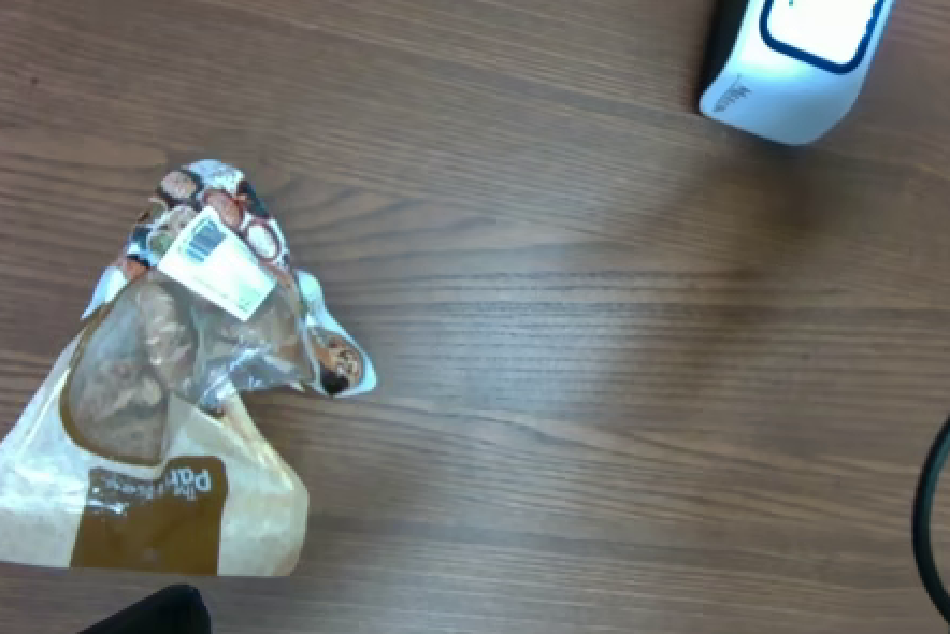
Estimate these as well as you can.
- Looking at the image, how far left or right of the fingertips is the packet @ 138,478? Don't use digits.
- twenty-one centimetres left
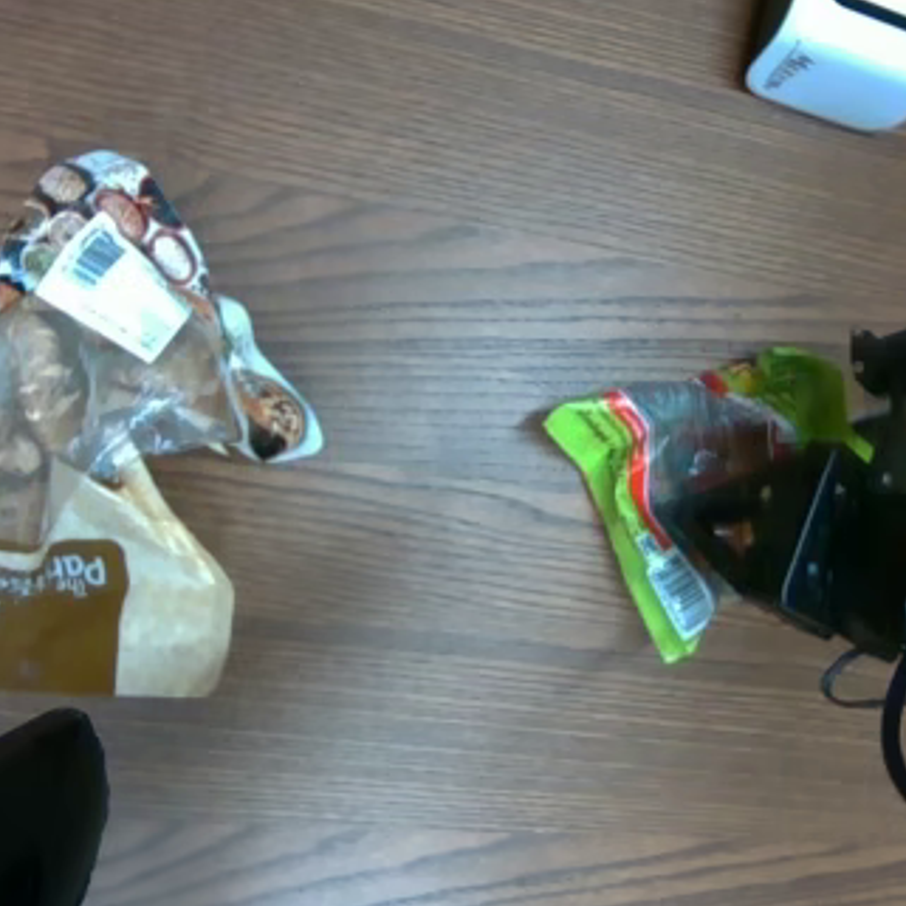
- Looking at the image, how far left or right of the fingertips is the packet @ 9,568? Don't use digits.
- twenty-one centimetres left
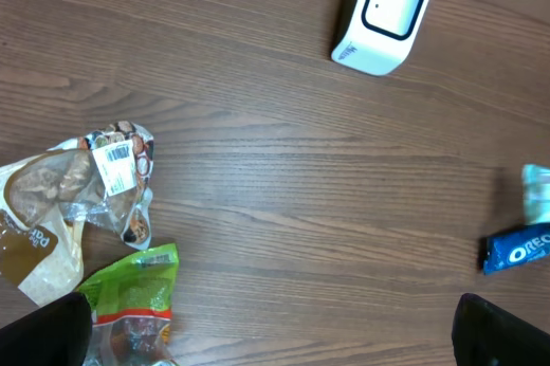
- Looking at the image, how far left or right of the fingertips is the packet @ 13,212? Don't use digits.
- twenty-five centimetres left
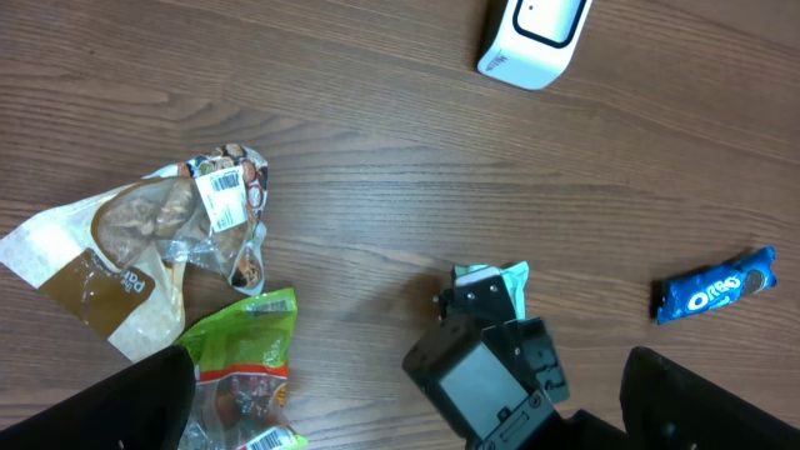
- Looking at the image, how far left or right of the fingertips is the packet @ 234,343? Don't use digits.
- fifteen centimetres left
